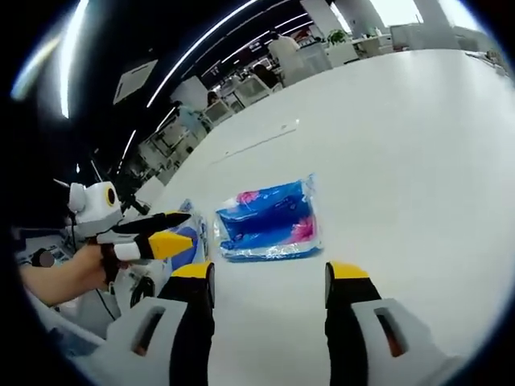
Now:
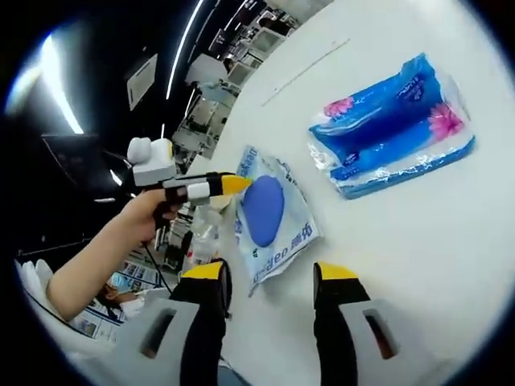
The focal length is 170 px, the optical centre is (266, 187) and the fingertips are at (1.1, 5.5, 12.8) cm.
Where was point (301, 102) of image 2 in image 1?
[234, 178]
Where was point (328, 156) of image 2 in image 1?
[223, 231]
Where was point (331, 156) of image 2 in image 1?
[224, 232]
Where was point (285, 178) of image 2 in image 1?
[199, 235]
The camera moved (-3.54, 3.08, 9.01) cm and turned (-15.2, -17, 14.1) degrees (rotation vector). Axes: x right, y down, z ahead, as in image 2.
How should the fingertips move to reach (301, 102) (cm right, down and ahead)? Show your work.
Match in image 1: (234, 178)
Lens distortion: too large to triangulate
Estimated depth ≈ 25.3 cm
Right of the camera ≈ 5.8 cm
Down from the camera ≈ -14.2 cm
Offset = (right, down, depth) − fingertips = (5.8, -14.2, 25.3) − (1.1, 5.5, 12.8) = (4.7, -19.7, 12.5) cm
Between the fingers? no
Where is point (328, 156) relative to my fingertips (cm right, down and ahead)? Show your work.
Match in image 1: (223, 231)
Lens distortion: too large to triangulate
Estimated depth ≈ 13.8 cm
Right of the camera ≈ 5.4 cm
Down from the camera ≈ -2.7 cm
Offset = (right, down, depth) − fingertips = (5.4, -2.7, 13.8) − (1.1, 5.5, 12.8) = (4.3, -8.2, 1.0) cm
Between the fingers? no
